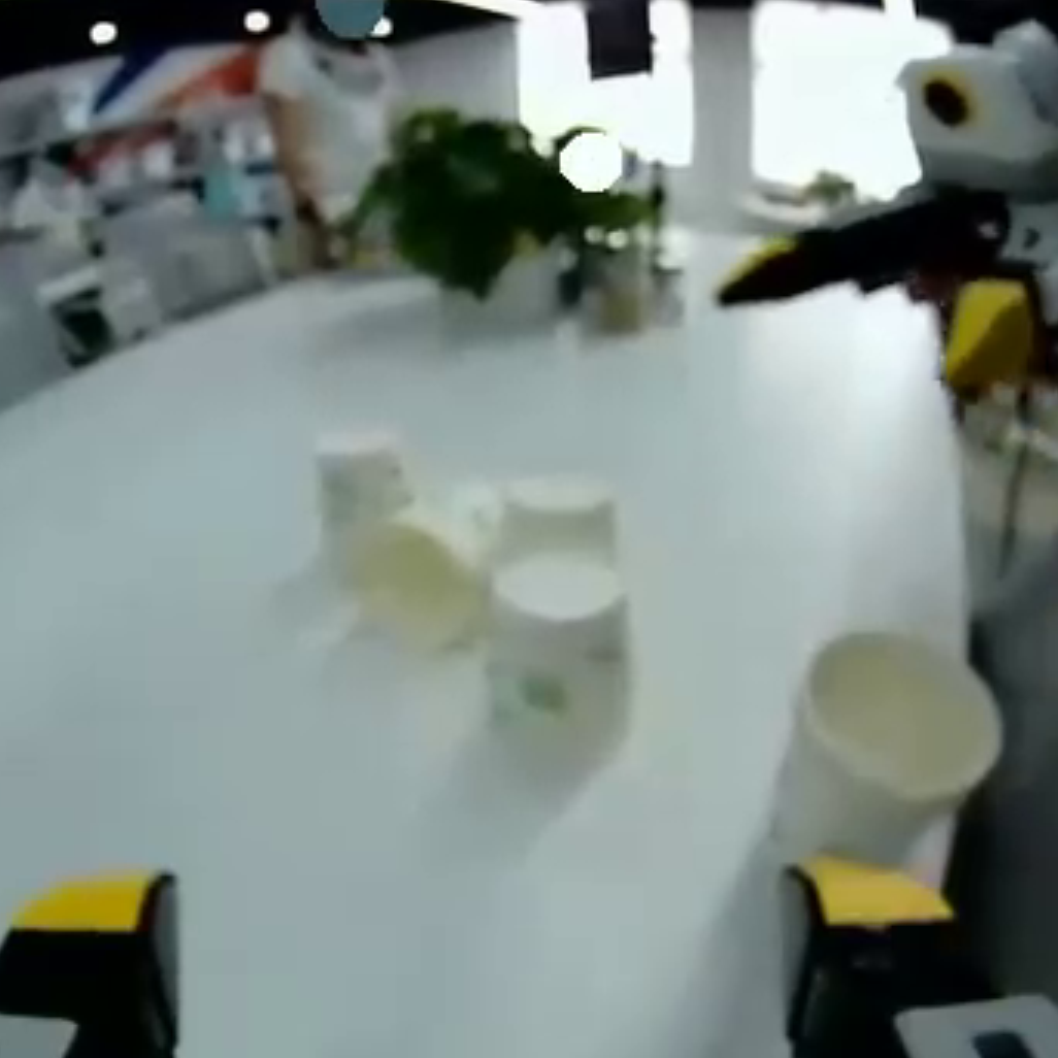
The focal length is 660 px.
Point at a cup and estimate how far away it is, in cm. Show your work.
Pixel: (558, 663)
Endpoints: (558, 555), (558, 740)
Size in pixels = 740 - 555 = 185 px
Actual size ≈ 7.6 cm
Depth = focal length · actual size / size in pixels = 660 · 7.6 / 185 = 27.1 cm
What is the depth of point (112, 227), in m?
1.93
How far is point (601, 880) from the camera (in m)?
0.24
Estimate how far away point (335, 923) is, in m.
0.23
